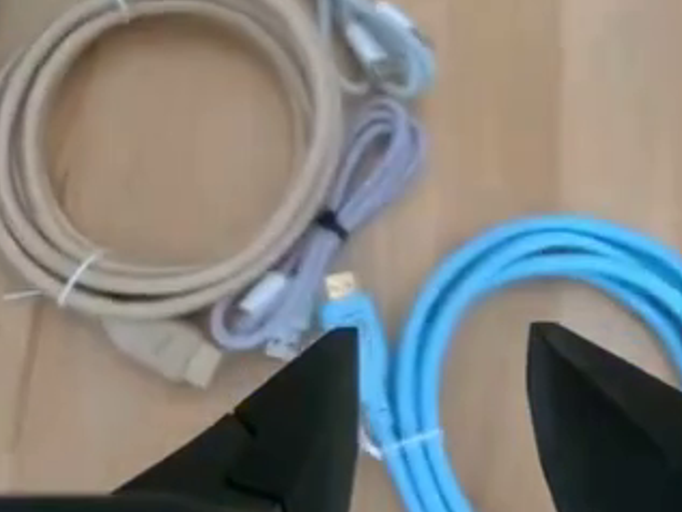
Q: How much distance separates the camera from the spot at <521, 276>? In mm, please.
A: roughly 243 mm
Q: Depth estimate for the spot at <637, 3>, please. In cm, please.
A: roughly 28.6 cm
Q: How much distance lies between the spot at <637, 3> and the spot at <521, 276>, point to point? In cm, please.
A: roughly 13.7 cm
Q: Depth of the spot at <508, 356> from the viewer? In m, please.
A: roughly 0.251 m
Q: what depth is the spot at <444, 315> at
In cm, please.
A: roughly 23.5 cm
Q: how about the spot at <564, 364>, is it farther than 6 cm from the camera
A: yes
